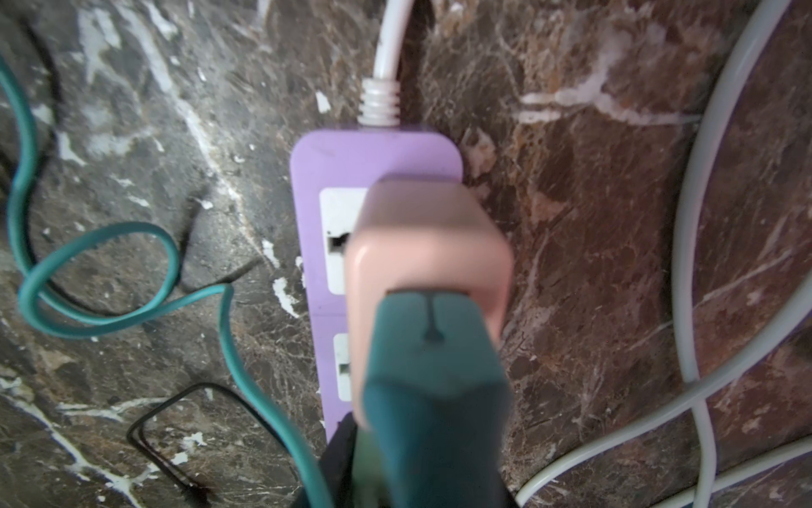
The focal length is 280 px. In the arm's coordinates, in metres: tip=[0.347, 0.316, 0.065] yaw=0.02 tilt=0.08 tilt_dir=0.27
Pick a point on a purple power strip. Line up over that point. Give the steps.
Purple power strip: at (334, 157)
Spot straight below the gripper: (396, 324)
Offset right in the image ~ -0.018 m
Offset up in the image ~ 0.076 m
Image right, in the arm's axes = (cos(yaw), sin(yaw)) = (cos(0.02), sin(0.02)) = (1.000, 0.020)
Image up, in the arm's axes = (-sin(yaw), cos(yaw)) = (-0.020, 1.000)
Move = offset right * image right + offset up * image up = -0.018 * (1.000, 0.020) + 0.076 * (-0.020, 1.000) = (-0.020, 0.076) m
Goal = tip + move = (0.347, 0.316) + (-0.020, 0.076) = (0.327, 0.392) m
Distance to move = sqrt((-0.020)**2 + 0.076**2) = 0.079 m
Lined up already (within 0.02 m)? 0.079 >= 0.02, so no
